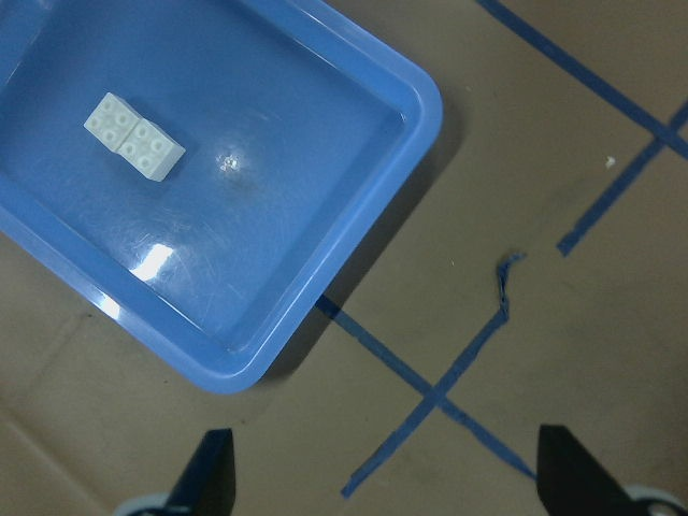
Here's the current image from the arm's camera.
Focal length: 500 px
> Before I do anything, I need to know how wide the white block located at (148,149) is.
3.8 cm.
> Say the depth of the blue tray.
36.7 cm.
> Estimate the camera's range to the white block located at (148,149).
36.4 cm.
